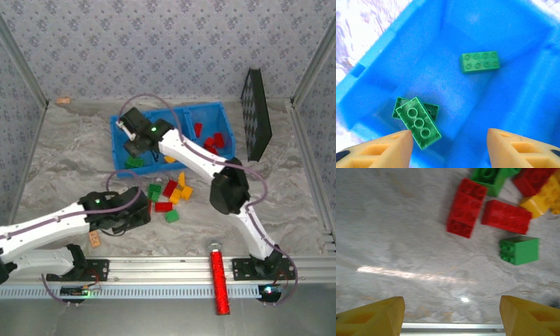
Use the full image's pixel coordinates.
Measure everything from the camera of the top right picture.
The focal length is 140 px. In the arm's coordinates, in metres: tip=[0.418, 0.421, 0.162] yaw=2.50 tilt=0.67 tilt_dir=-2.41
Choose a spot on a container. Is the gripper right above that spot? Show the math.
Container: at (451, 82)
Where the gripper would land: (437, 123)
Offset right in the image ≈ 0.025 m
Offset up in the image ≈ 0.069 m
Image right, in the arm's axes = (cos(yaw), sin(yaw)) = (cos(2.50), sin(2.50)) = (-0.801, 0.598)
Image up, in the arm's axes = (-sin(yaw), cos(yaw)) = (-0.598, -0.801)
Move = offset right * image right + offset up * image up = 0.025 * (-0.801, 0.598) + 0.069 * (-0.598, -0.801) = (-0.061, -0.040) m
New position = tip + move = (0.418, 0.421) + (-0.061, -0.040) = (0.357, 0.381) m
Distance to move = sqrt((-0.061)^2 + (-0.040)^2) = 0.073 m
Lined up (within 0.02 m)? 0.073 >= 0.02, so no
